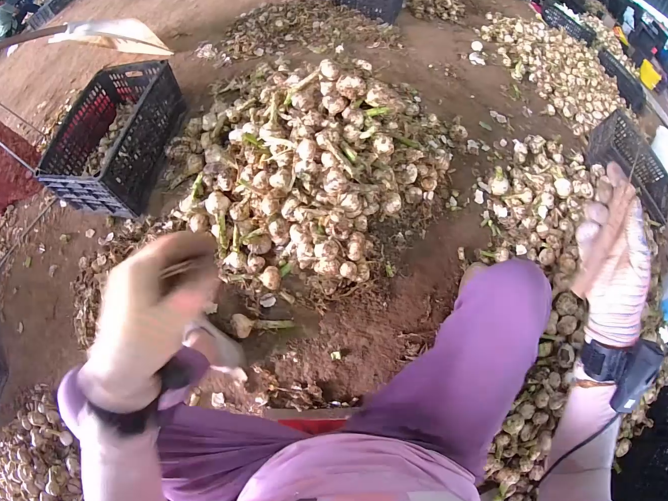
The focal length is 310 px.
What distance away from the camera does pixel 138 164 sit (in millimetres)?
686

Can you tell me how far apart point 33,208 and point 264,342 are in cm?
95.4

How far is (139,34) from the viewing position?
0.77 meters

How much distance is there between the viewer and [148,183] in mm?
738

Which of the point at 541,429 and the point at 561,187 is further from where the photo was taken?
the point at 561,187

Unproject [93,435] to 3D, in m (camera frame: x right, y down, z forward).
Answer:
(-0.180, 0.143, 0.150)

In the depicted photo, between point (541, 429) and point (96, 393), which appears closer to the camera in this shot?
point (96, 393)

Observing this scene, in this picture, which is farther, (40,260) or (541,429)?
(40,260)

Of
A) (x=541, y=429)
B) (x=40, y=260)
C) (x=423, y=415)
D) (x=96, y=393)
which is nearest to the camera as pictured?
(x=96, y=393)

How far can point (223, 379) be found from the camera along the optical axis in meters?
0.64

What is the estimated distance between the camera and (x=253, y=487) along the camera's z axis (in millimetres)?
270

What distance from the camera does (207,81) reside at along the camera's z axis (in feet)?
3.00

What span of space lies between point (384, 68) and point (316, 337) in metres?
0.94

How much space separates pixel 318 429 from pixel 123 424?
34.1cm

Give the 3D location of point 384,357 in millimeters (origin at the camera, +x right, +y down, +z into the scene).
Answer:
(119, 243, 676)

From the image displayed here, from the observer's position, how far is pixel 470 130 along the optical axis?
93.4 centimetres

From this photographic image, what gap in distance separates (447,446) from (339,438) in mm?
138

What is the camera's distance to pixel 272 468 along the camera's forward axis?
0.29 metres

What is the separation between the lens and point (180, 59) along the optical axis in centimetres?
95.7

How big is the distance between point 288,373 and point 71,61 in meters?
1.92

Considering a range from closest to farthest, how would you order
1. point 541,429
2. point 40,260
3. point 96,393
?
point 96,393
point 541,429
point 40,260

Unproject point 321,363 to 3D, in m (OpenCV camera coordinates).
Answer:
(-0.025, 0.254, 0.661)

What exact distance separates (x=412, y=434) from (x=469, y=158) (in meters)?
0.83
